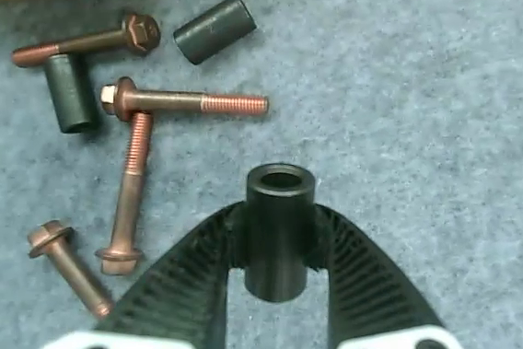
Q1. Which side of the stray sleeve at pixel <214, 29>, right or left, should a spoon go if it must sit between the stray sleeve at pixel <214, 29> and the dark sleeve at pixel <73, 92> in the picture? Answer in JSON.
A1. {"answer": "left"}

Q2. If the lens is focused on the black sleeve at pixel <278, 237>, should I tell the photographer to turn the focus nearer or farther to sharpen the stray sleeve at pixel <214, 29>? Answer in JSON.
A2. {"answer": "farther"}

Q3. If you rotated the image a full 360 degrees, which side of the stray sleeve at pixel <214, 29> would the dark sleeve at pixel <73, 92> be on, left or right? Answer in JSON.
A3. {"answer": "left"}

Q4. If the dark sleeve at pixel <73, 92> were picked up and set down right beside the black sleeve at pixel <278, 237>, would it have moved mostly away from the camera or toward the camera? Answer in JSON.
A4. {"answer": "toward the camera"}

Q5. Cropping slivers off the image's lower edge, which object is lost sooner, the dark sleeve at pixel <73, 92> or the stray sleeve at pixel <214, 29>? Answer in JSON.
A5. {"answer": "the dark sleeve"}

